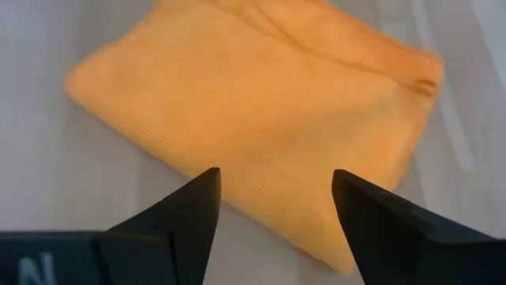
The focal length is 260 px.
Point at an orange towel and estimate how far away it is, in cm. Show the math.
Pixel: (257, 87)
Opposite edges: (134, 27), (402, 172)
Size in the image = √((402 − 134)² + (172 − 27)²) = 305 px
Real size ≈ 22.0 cm
Depth = focal length × real size / size in the image = 260 × 22.0 / 305 = 18.8 cm
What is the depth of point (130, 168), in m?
0.162
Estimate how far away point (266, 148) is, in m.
0.173
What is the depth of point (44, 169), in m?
0.157
